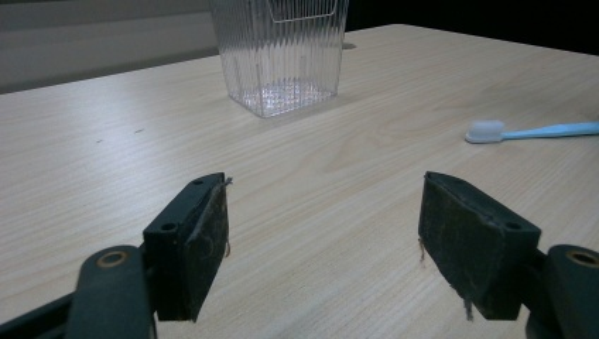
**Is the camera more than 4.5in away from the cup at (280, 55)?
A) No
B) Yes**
B) Yes

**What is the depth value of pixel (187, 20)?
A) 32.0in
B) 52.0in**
B) 52.0in

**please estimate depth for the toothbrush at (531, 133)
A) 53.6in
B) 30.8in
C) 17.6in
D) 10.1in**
D) 10.1in

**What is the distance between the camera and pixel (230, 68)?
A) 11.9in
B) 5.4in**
A) 11.9in

